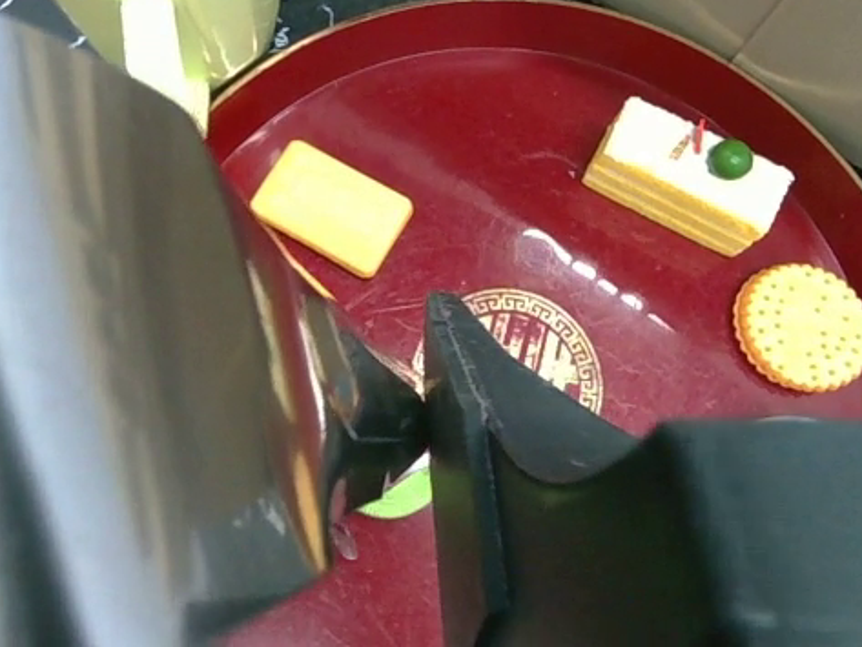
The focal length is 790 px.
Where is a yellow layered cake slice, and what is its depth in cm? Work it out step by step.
Pixel: (671, 172)
Opposite edges: (606, 135), (774, 219)
Size in the image = √((774 − 606)² + (219 − 135)²) = 188 px
Real size ≈ 6.5 cm
Distance = focal length × real size ÷ size in the image = 790 × 6.5 ÷ 188 = 27.3 cm
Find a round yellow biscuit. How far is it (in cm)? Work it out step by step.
Pixel: (800, 314)
Opposite edges: (802, 265), (802, 390)
Size in the image = 390 − 265 = 125 px
Real size ≈ 4.6 cm
Distance = focal length × real size ÷ size in the image = 790 × 4.6 ÷ 125 = 29.1 cm
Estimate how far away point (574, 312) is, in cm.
30.0
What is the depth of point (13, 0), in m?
0.347
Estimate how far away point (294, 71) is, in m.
0.316
